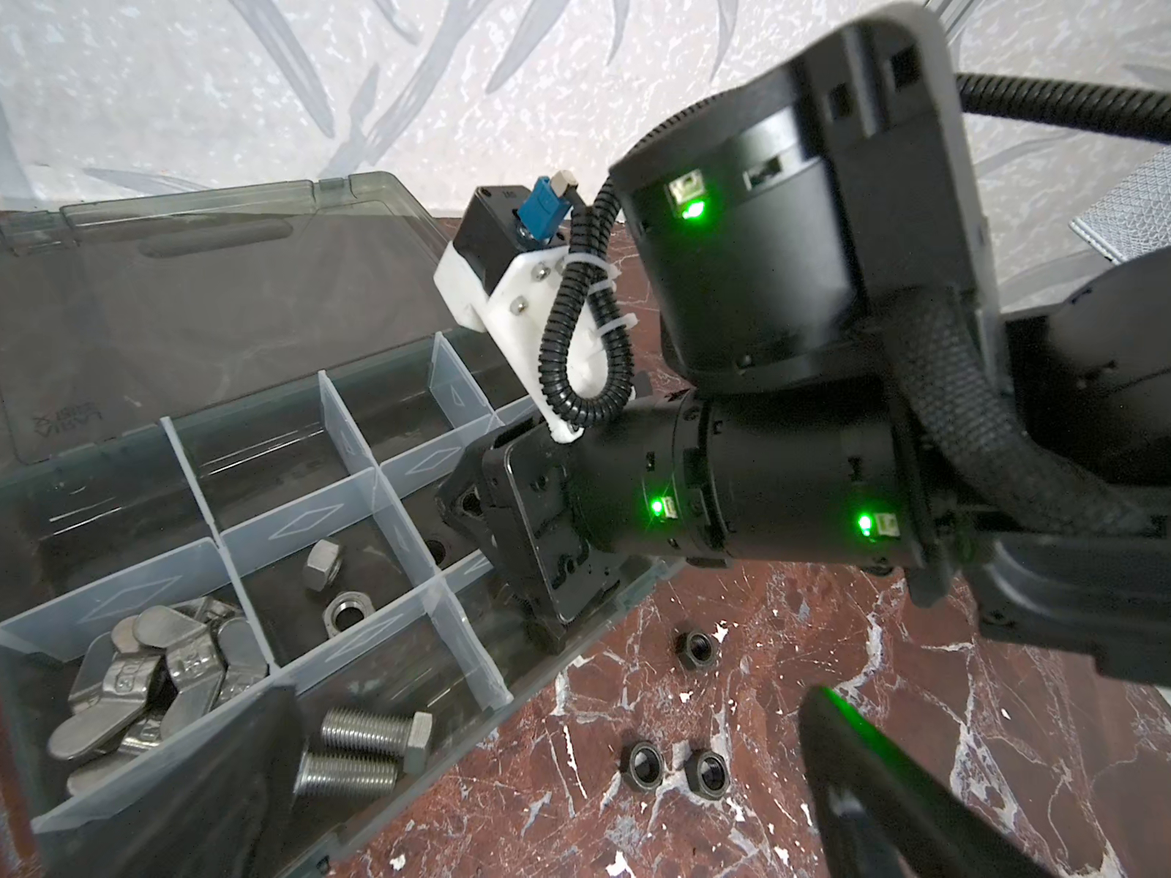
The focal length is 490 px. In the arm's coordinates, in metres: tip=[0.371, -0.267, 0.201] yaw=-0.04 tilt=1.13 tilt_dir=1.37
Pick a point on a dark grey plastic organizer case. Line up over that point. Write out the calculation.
Dark grey plastic organizer case: at (156, 477)
Spot straight below the gripper: (441, 779)
Error right in the picture ≈ -0.158 m
Error up in the picture ≈ 0.124 m
Picture right, in the arm's axes = (cos(yaw), sin(yaw)) = (cos(-0.04), sin(-0.04)) = (0.999, -0.040)
Picture up, in the arm's axes = (-sin(yaw), cos(yaw)) = (0.040, 0.999)
Move = error right × picture right + error up × picture up = -0.158 × (0.999, -0.040) + 0.124 × (0.040, 0.999) = (-0.153, 0.130) m
Target = tip + move = (0.371, -0.267) + (-0.153, 0.130) = (0.218, -0.137) m
Length of the move = √((-0.153)² + 0.130²) = 0.201 m
Lined up before moving (within 0.02 m)? 0.201 ≥ 0.02, so no
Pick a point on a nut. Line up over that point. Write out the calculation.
Nut: at (707, 770)
Spot straight below the gripper: (441, 779)
Error right in the picture ≈ 0.156 m
Error up in the picture ≈ 0.008 m
Picture right, in the arm's axes = (cos(yaw), sin(yaw)) = (cos(-0.04), sin(-0.04)) = (0.999, -0.040)
Picture up, in the arm's axes = (-sin(yaw), cos(yaw)) = (0.040, 0.999)
Move = error right × picture right + error up × picture up = 0.156 × (0.999, -0.040) + 0.008 × (0.040, 0.999) = (0.156, 0.002) m
Target = tip + move = (0.371, -0.267) + (0.156, 0.002) = (0.527, -0.265) m
Length of the move = √(0.156² + 0.002²) = 0.156 m
Lined up before moving (within 0.02 m)? 0.156 ≥ 0.02, so no
